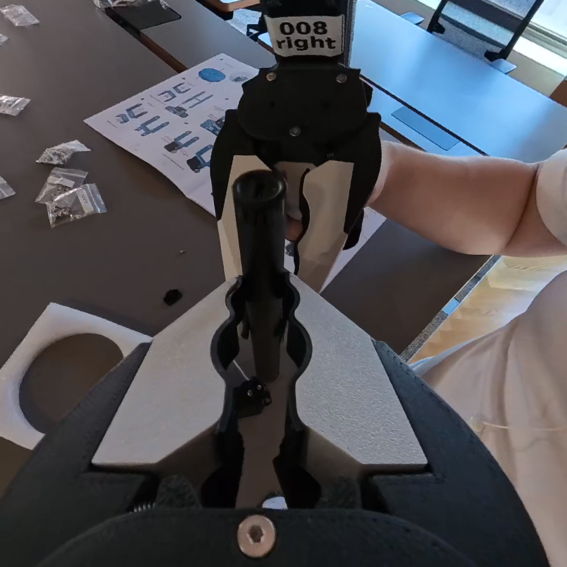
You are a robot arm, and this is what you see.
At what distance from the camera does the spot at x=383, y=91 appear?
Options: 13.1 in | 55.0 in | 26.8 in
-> 55.0 in
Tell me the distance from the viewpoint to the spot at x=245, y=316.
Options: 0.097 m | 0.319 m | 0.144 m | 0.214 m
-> 0.144 m
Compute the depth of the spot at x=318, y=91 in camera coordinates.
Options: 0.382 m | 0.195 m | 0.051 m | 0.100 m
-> 0.195 m
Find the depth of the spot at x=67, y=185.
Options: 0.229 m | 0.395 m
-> 0.395 m
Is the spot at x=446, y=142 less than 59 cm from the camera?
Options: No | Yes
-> No
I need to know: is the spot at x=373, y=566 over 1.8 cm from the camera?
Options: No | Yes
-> Yes
